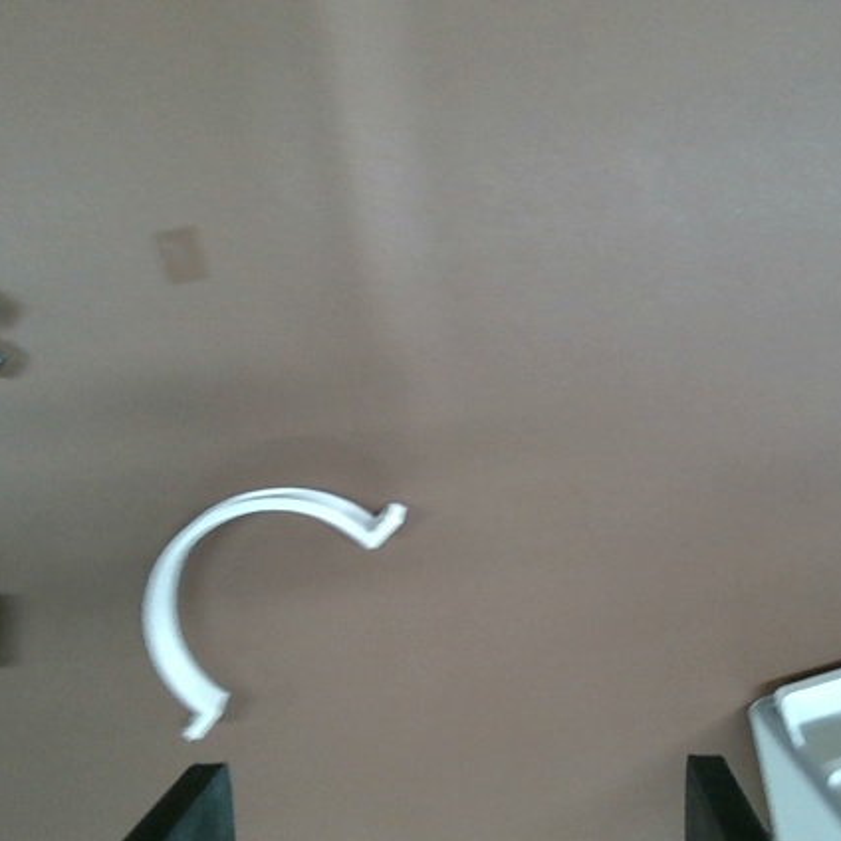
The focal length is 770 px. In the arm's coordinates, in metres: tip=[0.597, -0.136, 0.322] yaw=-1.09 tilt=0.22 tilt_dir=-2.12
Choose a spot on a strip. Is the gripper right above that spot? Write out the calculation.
Strip: pixel (165, 601)
Going straight down, the gripper lands at: (434, 442)
Offset right in the picture: about -0.171 m
Offset up in the picture: about -0.091 m
Picture right, in the arm's axes = (cos(yaw), sin(yaw)) = (cos(-1.09), sin(-1.09)) = (0.462, -0.887)
Picture up, in the arm's axes = (-sin(yaw), cos(yaw)) = (0.887, 0.462)
Move = offset right * picture right + offset up * picture up = -0.171 * (0.462, -0.887) + (-0.091) * (0.887, 0.462) = (-0.160, 0.110) m
Goal = tip + move = (0.597, -0.136) + (-0.160, 0.110) = (0.437, -0.026) m
Length of the move = sqrt((-0.160)^2 + 0.110^2) = 0.194 m
Lined up (within 0.02 m)? 0.194 >= 0.02, so no
